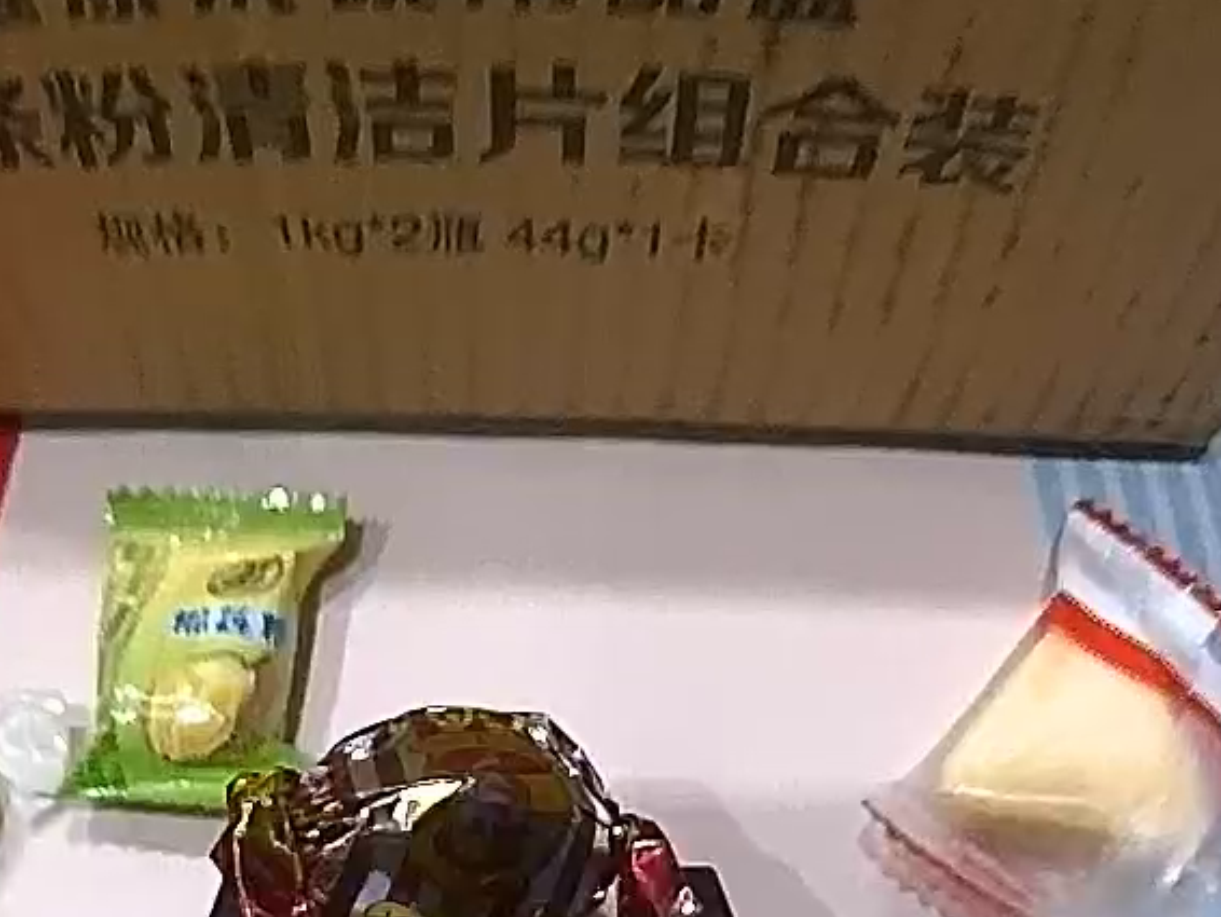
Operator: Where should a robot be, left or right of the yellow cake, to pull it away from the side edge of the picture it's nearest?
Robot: left
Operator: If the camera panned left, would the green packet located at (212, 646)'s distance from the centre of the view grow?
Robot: no
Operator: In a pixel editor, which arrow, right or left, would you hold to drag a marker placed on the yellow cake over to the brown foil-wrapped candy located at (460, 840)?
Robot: left
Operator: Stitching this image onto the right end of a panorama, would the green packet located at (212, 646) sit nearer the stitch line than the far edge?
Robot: yes
